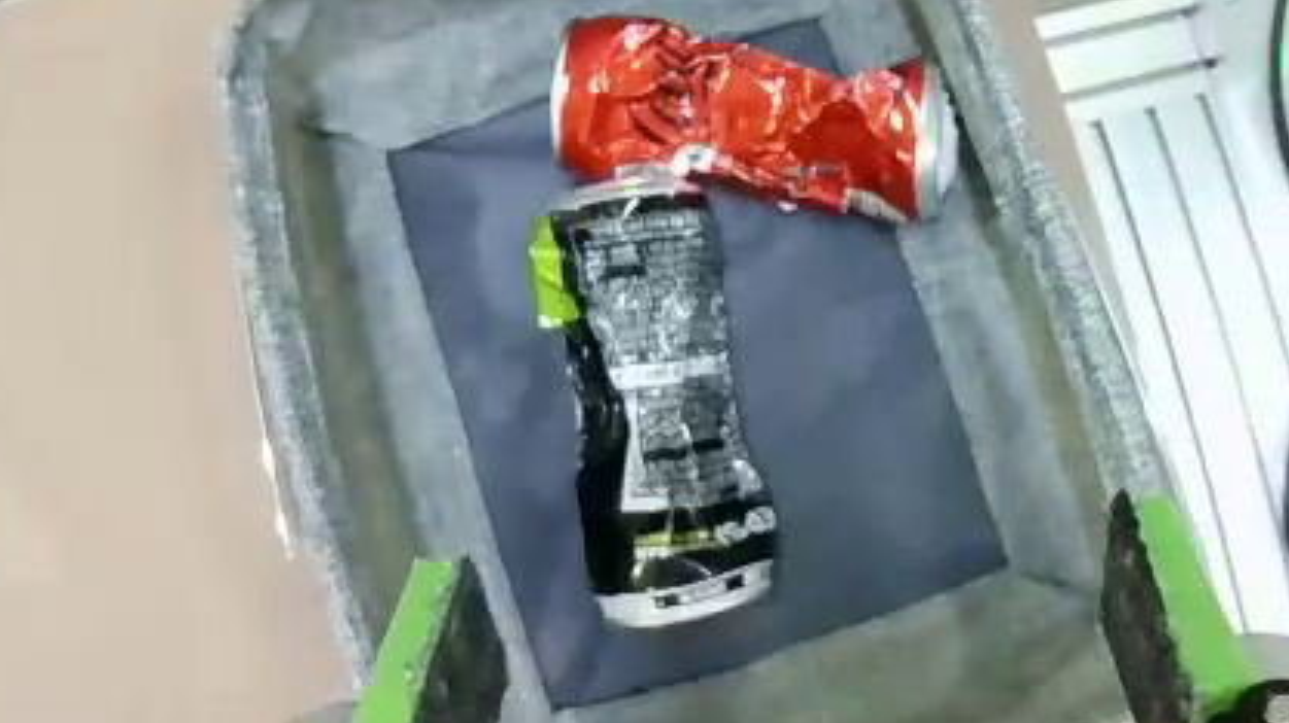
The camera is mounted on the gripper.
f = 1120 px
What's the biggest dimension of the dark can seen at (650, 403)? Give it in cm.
13.4 centimeters
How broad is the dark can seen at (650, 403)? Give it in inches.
1.9 inches
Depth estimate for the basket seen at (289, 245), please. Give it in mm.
319 millimeters
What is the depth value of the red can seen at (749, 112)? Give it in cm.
35.3 centimeters
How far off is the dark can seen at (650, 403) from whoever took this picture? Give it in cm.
33.2 centimeters
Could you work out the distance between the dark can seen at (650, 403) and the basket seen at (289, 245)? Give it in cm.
12.0 centimeters
